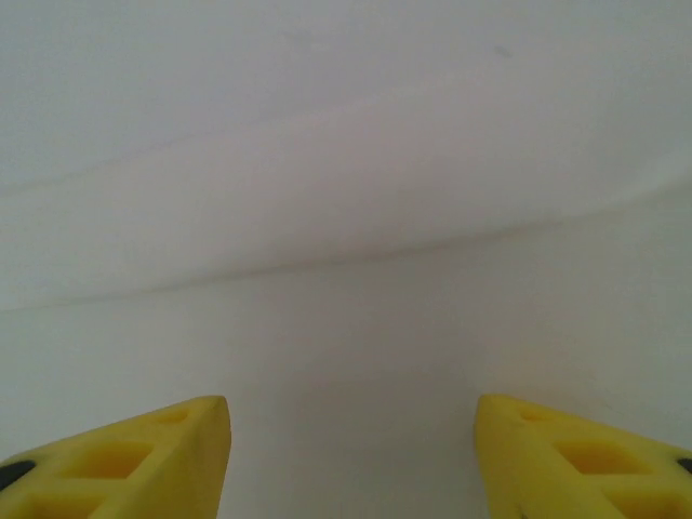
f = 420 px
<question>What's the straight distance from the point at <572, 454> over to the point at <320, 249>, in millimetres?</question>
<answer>about 71 millimetres</answer>
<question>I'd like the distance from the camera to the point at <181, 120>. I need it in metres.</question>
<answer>about 0.124 metres</answer>
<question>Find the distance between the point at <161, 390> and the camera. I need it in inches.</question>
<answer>about 5.0 inches</answer>
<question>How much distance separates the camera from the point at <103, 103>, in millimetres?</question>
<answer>about 132 millimetres</answer>
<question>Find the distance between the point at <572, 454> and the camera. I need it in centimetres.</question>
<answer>about 7.1 centimetres</answer>
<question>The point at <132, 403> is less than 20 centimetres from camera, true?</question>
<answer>yes</answer>
